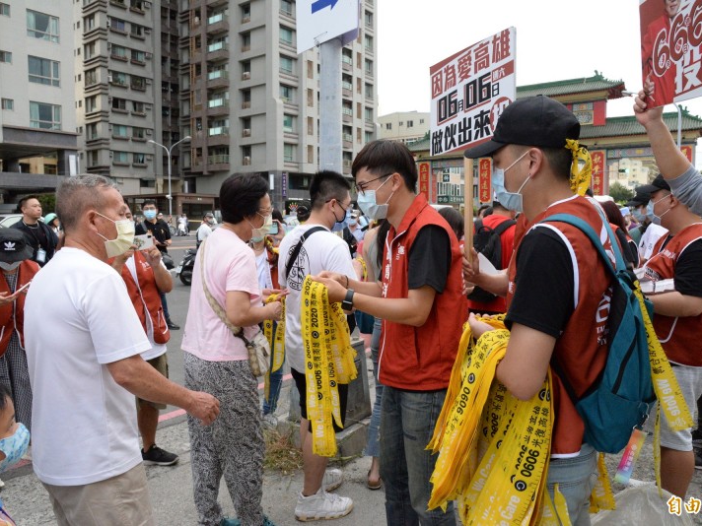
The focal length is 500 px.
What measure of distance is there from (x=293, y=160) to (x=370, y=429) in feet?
155

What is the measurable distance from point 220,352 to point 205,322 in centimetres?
20

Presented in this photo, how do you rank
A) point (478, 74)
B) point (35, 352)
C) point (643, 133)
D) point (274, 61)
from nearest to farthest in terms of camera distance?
1. point (35, 352)
2. point (478, 74)
3. point (643, 133)
4. point (274, 61)

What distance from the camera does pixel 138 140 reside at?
2134 inches

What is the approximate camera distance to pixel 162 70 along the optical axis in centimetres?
5542

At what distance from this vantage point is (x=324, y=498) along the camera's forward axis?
131 inches

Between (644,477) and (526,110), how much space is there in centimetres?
344

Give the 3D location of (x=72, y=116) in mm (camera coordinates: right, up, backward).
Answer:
(-20921, 11004, -37955)

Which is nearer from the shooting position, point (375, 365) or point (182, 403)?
point (182, 403)

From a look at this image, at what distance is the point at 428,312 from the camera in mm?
2251

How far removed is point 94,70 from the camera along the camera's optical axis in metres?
52.6

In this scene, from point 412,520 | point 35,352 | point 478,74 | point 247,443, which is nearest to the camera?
point 35,352

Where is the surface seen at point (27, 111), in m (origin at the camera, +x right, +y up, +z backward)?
(-22.91, 10.71, -35.81)

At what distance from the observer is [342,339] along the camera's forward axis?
2824 mm

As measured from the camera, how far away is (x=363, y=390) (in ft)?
14.2

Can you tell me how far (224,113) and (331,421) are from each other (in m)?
52.2

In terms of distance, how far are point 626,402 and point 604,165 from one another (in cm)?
3344

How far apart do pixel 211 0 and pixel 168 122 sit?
13942 millimetres

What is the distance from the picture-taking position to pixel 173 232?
41.8m

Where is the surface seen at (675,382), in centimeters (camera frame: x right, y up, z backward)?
(119, -44, -181)

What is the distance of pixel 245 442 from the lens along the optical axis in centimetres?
295

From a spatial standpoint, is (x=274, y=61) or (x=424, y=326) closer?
(x=424, y=326)

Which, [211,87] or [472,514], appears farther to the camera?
[211,87]
